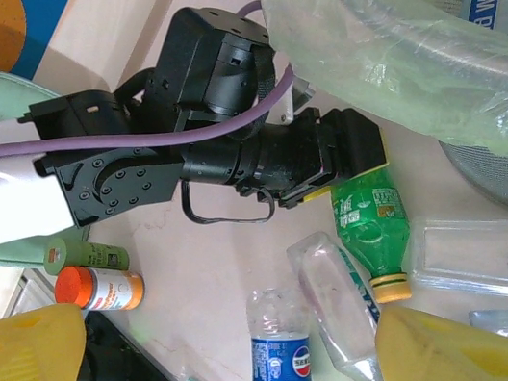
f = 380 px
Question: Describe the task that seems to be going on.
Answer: A robot arm picking up or sorting bottles

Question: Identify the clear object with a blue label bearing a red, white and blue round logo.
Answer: It is a clear plastic Pepsi bottle.

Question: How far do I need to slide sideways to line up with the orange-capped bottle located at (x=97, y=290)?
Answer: left by 16.0 centimetres

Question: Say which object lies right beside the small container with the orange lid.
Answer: A small green cylindrical container lies right beside it.

